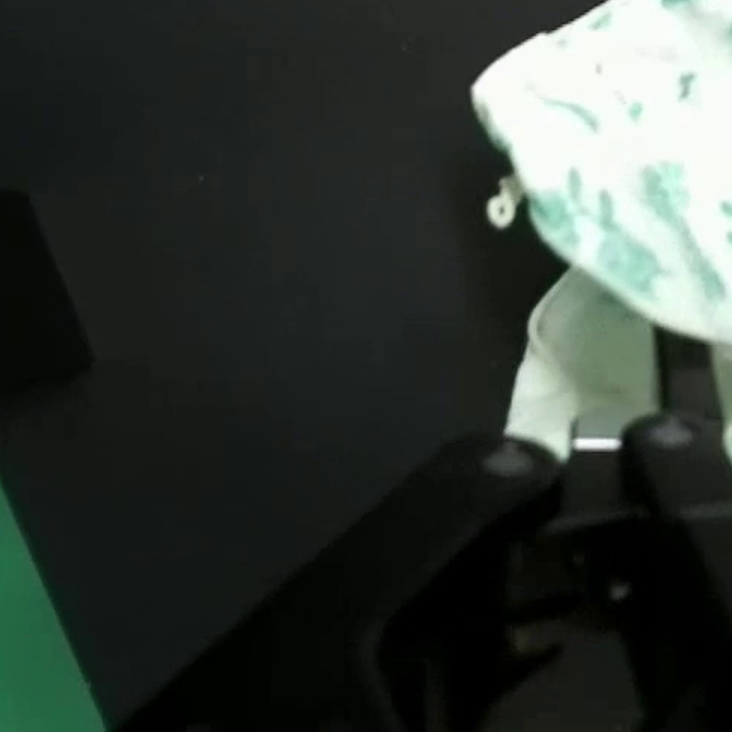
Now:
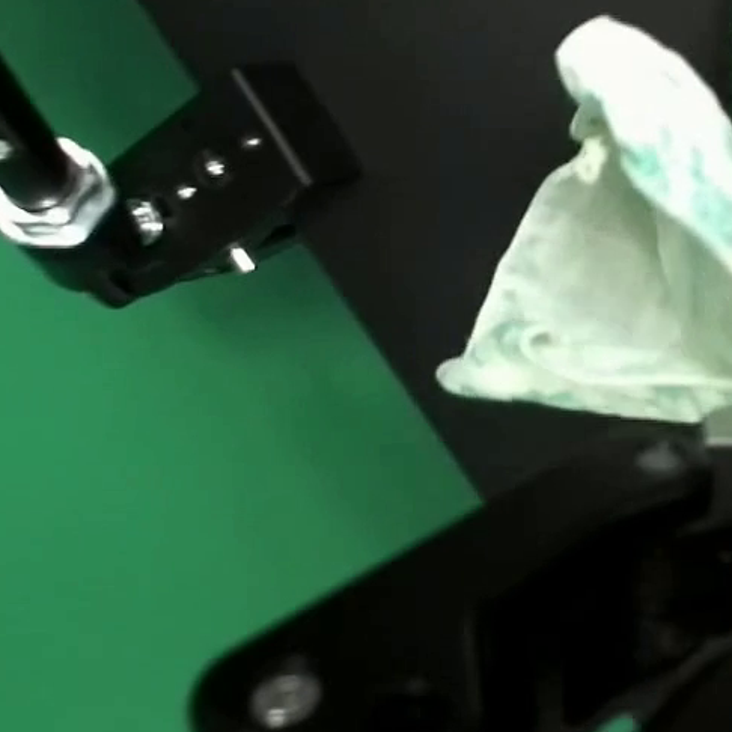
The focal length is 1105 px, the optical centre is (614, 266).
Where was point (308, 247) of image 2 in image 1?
out of view
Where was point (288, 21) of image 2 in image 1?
[25, 134]
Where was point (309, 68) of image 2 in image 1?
[43, 205]
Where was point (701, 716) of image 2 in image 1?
on the gripper
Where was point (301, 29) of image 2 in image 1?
[43, 148]
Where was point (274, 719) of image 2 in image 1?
on the gripper
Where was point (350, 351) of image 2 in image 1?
[23, 624]
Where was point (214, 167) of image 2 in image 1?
out of view
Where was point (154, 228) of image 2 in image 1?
out of view
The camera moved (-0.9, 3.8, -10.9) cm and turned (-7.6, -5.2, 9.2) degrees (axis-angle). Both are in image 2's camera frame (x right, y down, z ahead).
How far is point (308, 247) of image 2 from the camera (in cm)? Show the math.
Match in image 1: out of view, so can't triangulate
Depth by eye ≈ 38.9 cm
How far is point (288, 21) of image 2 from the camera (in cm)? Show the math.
Match in image 1: (25, 134)
Lens distortion: small
Without the rotation = (25, 134) rotated by (7.6, 5.2, -9.2) degrees = (114, 79)
Parallax in x = 114 - 288 = -174 px
Pixels from centre = 114 - 614 = -500 px
Depth = (focal length × move right - pixels from centre × move ahead) / parallax = (1105 × (-0.9) - (-500) × (-10.9)) / (-174) = (-994.5 - 5450) / (-174) = -6444.5 / (-174) = 37.0 cm
